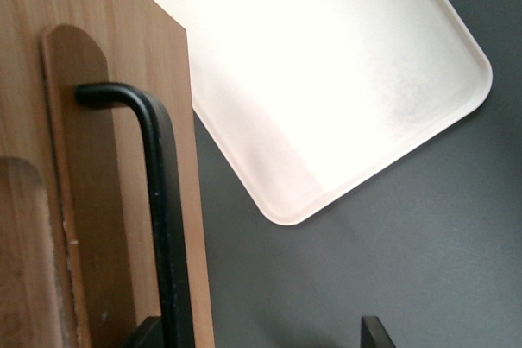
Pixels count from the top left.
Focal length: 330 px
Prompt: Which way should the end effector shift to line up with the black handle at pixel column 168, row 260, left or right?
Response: left

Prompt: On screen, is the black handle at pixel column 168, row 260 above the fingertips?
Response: yes

